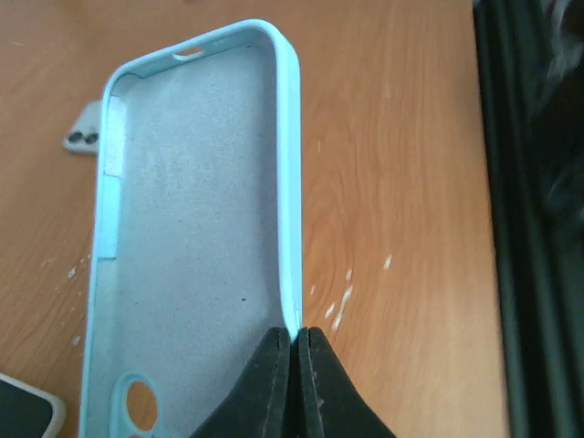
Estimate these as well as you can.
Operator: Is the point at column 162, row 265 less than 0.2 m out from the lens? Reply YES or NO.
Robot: YES.
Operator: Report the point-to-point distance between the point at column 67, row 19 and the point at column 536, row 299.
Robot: 0.641 m.
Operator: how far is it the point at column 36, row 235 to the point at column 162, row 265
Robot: 0.250 m.
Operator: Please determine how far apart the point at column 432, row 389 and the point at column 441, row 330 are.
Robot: 0.039 m.
